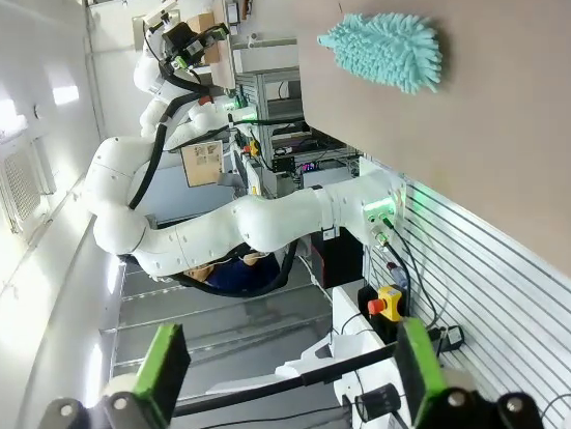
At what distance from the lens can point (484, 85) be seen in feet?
1.26

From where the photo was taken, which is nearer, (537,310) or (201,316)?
(537,310)

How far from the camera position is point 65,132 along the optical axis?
3.99 metres

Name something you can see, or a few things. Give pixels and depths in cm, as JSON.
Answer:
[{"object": "teal fluffy duster", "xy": [381, 52], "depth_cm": 49.0}]

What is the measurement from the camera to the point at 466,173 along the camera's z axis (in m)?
0.46

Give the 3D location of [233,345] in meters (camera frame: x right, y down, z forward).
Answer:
(-0.547, 1.380, 3.770)

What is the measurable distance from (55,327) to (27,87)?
240.3 cm

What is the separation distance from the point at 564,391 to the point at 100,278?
183.91 inches

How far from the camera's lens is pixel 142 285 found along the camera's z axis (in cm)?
455.5

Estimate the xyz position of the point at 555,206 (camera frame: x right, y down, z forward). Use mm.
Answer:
(280, -10, 318)

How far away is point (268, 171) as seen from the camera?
2615 mm

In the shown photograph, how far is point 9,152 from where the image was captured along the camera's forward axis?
2.61m

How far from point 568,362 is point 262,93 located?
7.010ft

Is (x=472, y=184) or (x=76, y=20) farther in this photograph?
(x=76, y=20)

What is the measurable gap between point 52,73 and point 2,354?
3.29m

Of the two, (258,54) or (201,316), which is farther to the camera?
(201,316)

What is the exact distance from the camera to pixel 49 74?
358.3 centimetres

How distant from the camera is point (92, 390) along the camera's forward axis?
310.6cm
